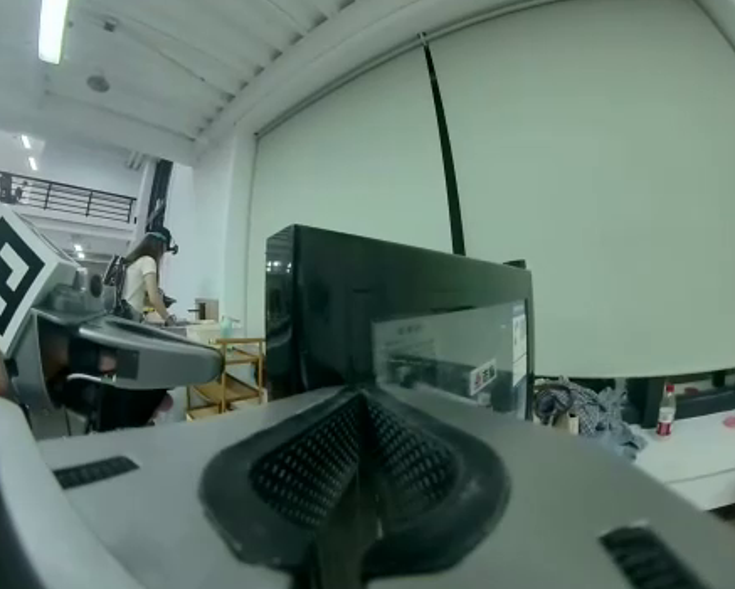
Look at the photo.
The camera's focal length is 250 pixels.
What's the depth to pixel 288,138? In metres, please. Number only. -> 1.727
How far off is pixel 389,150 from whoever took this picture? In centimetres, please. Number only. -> 126.0
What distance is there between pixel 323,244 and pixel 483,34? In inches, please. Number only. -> 68.9
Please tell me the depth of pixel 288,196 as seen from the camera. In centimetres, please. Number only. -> 171.4
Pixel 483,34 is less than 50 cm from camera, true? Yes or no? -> No
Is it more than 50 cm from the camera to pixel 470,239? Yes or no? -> Yes
